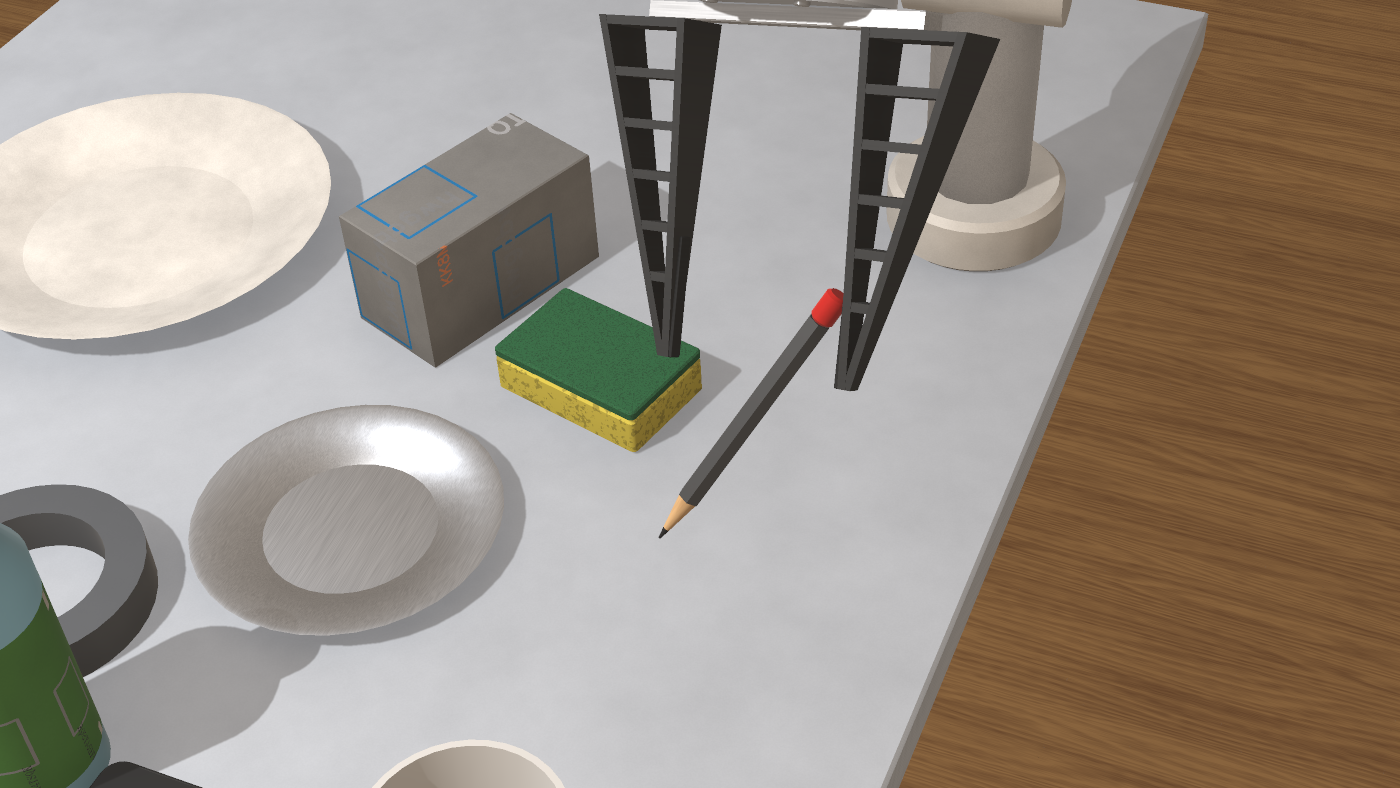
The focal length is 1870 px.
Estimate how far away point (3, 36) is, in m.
2.937
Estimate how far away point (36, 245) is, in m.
1.116
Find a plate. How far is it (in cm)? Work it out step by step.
Location: (346, 520)
Opposite edges: (190, 559), (501, 481)
Apparent size = √((501 − 190)² + (559 − 481)²) = 321 px
Physical size ≈ 15.7 cm
Depth = focal length × physical size ÷ apparent size = 1870 × 15.7 ÷ 321 = 91.5 cm
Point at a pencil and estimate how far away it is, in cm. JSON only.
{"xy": [757, 405], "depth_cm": 58.4}
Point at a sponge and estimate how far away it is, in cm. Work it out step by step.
Location: (597, 369)
Opposite edges: (518, 326), (681, 408)
Apparent size = √((681 − 518)² + (408 − 326)²) = 182 px
Physical size ≈ 9.9 cm
Depth = focal length × physical size ÷ apparent size = 1870 × 9.9 ÷ 182 = 101.7 cm
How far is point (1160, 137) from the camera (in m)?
1.177
